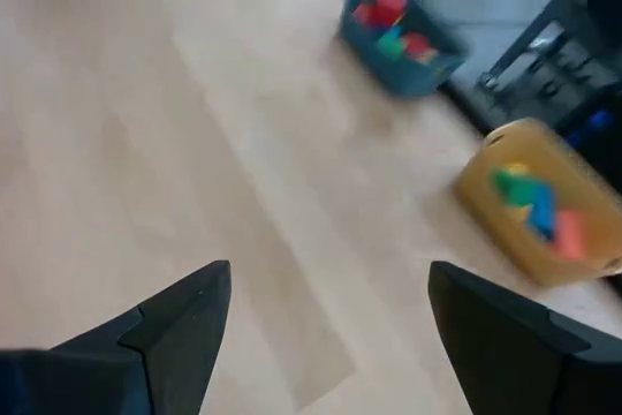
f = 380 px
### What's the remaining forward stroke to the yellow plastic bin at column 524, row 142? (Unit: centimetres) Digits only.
28.9

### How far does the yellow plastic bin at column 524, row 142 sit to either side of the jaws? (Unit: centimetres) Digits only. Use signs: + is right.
+22.4

